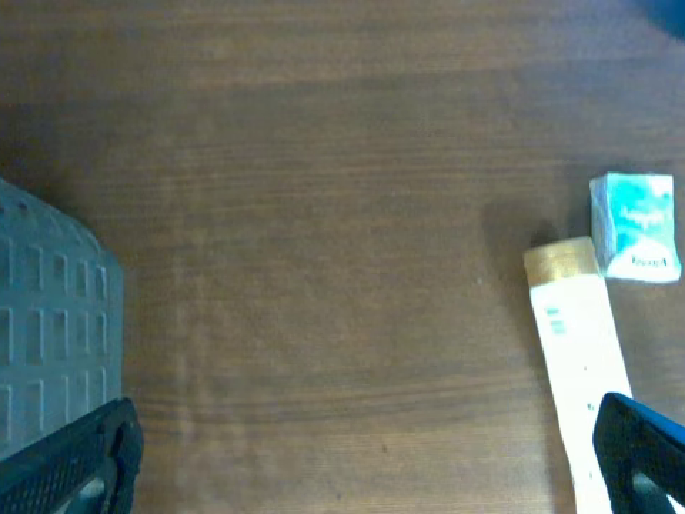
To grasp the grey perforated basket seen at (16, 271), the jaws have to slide left.
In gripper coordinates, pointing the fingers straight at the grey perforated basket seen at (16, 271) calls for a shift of 17.0 cm to the left and 3.1 cm down.
